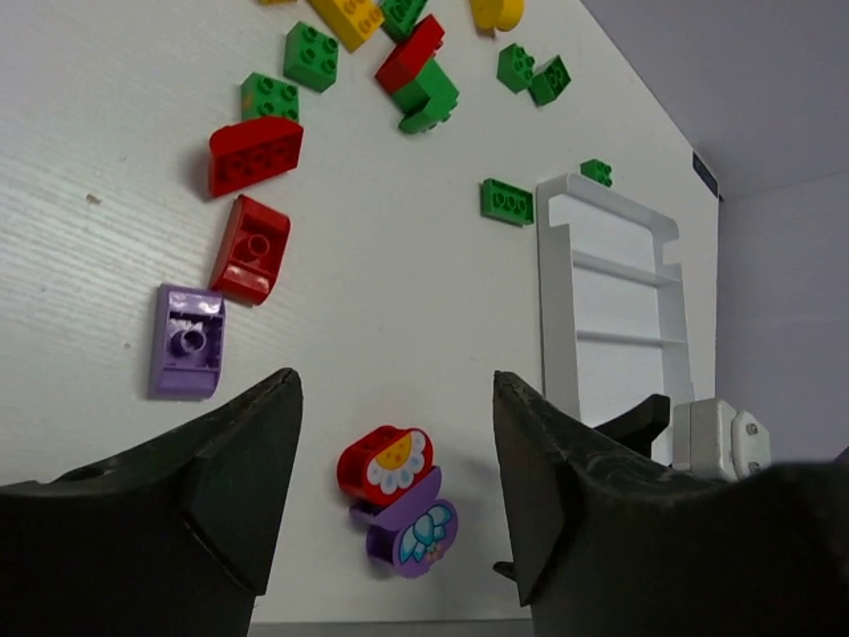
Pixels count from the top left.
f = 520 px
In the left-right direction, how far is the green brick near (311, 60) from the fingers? 6.6 centimetres left.
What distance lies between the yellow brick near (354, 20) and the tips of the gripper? 33.2 centimetres.
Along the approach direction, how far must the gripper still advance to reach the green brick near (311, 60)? 27.4 centimetres.
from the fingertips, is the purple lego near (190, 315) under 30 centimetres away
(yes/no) Yes.
